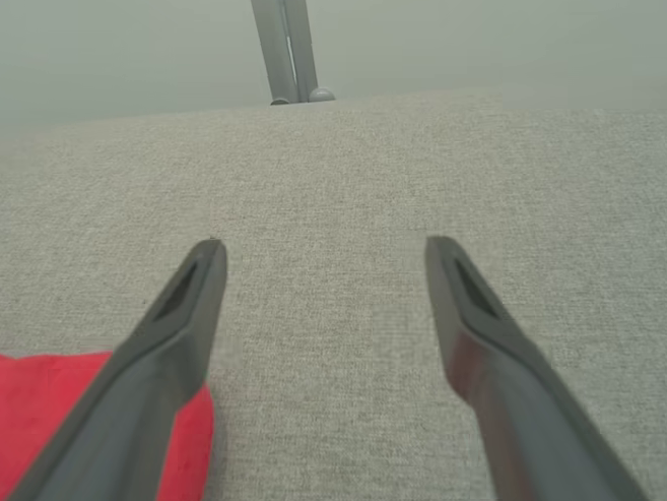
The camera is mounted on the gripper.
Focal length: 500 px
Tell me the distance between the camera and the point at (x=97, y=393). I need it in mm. 71 millimeters.
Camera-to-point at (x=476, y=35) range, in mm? 620 millimeters.
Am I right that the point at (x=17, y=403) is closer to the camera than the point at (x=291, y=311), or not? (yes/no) Yes.
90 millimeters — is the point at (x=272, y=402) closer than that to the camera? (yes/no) No.
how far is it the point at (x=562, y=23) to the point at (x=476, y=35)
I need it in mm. 101 millimeters.
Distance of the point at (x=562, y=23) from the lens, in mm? 601 millimeters.
